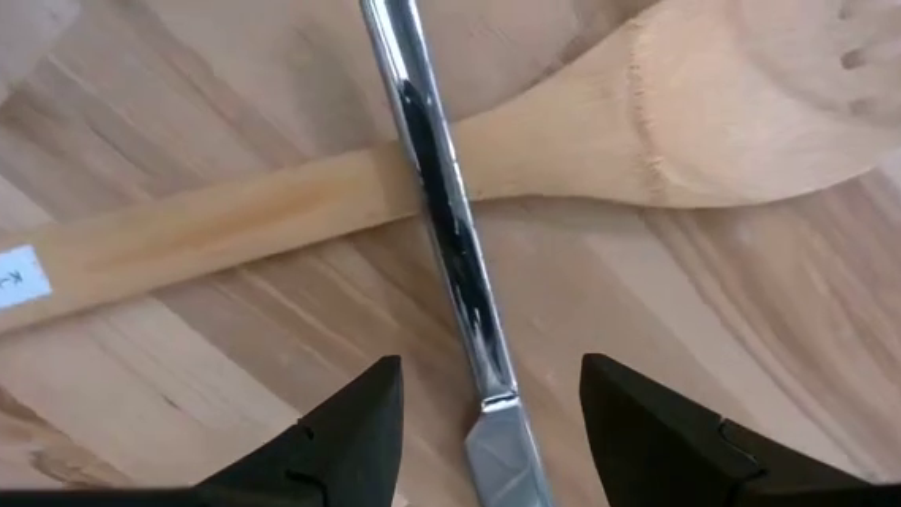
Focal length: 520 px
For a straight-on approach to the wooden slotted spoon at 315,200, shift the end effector 4.4 cm to the left and 3.1 cm up.
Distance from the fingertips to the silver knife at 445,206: 4.2 cm.
